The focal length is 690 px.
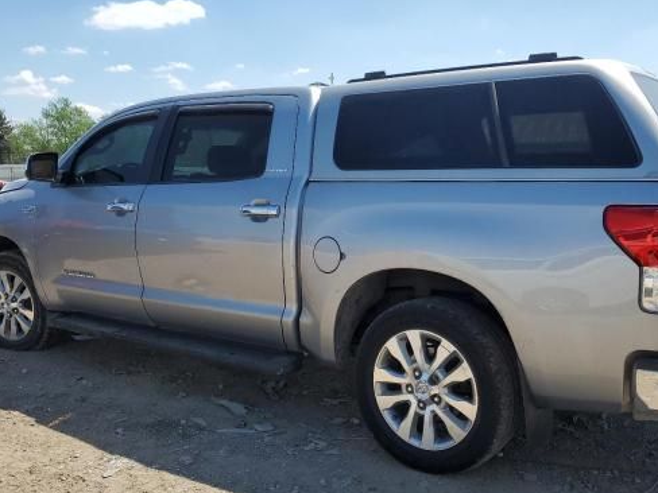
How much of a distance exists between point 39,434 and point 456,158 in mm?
2872

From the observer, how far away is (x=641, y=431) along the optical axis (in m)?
3.84

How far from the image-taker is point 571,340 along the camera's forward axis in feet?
9.58

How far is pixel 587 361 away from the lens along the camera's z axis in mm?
2905

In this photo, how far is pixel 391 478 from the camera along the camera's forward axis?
11.1ft

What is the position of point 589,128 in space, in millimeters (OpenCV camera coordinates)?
(1138, -515, 2959)

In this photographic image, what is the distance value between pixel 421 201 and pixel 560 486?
154 cm

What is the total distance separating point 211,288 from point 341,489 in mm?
1482

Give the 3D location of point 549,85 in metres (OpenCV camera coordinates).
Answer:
(1.01, -0.74, 3.13)

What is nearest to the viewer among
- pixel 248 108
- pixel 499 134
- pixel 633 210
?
pixel 633 210

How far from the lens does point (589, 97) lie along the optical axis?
2990mm

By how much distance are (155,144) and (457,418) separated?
2709mm

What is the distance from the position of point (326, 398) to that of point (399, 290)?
119cm

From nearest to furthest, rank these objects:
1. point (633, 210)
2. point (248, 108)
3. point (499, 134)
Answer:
1. point (633, 210)
2. point (499, 134)
3. point (248, 108)

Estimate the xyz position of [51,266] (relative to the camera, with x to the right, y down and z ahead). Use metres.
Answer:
(-2.05, 0.15, 5.20)

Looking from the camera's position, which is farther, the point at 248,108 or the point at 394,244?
the point at 248,108

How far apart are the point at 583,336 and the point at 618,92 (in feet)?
3.48

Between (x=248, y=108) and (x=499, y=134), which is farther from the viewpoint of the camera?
(x=248, y=108)

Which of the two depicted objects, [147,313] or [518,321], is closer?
[518,321]

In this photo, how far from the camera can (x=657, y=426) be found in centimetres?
392

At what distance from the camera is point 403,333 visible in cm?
339

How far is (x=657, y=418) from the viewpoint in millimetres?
2830

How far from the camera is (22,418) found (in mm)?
4346
